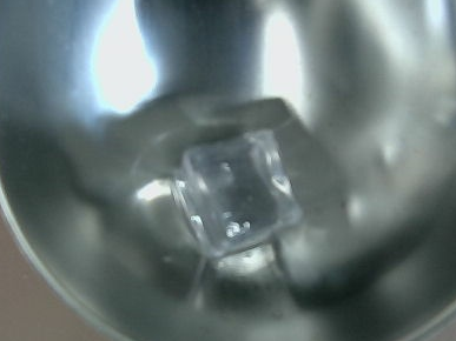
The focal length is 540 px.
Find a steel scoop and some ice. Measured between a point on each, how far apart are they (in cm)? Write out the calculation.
Steel scoop: pixel (272, 129), depth ≈ 13.8 cm
Ice: pixel (233, 189), depth ≈ 13.3 cm
Offset in the image plane ≈ 1.8 cm
Depth offset = 13.8 - 13.3 = 0.5 cm
Total distance = √(offset in the image plane² + depth offset²) = √(1.8² + 0.5²) = 1.9 cm
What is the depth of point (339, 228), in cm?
13.5
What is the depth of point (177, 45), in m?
0.137
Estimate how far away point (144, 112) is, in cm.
13.7
